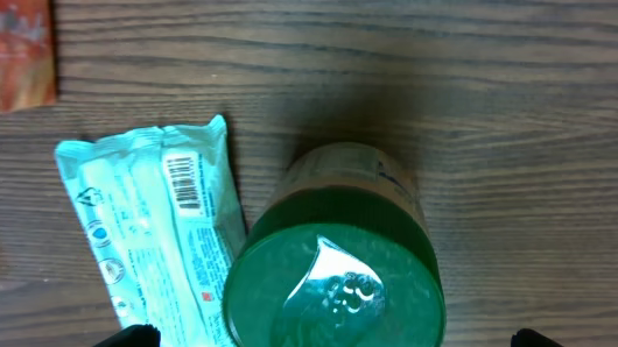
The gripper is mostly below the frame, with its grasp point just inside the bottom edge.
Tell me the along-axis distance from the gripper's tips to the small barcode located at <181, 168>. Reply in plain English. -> The fingertips would draw even with the small barcode located at <181, 168> after a forward move of 89 mm.
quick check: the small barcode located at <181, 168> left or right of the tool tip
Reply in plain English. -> Compared with the jaws, the small barcode located at <181, 168> is off to the left.
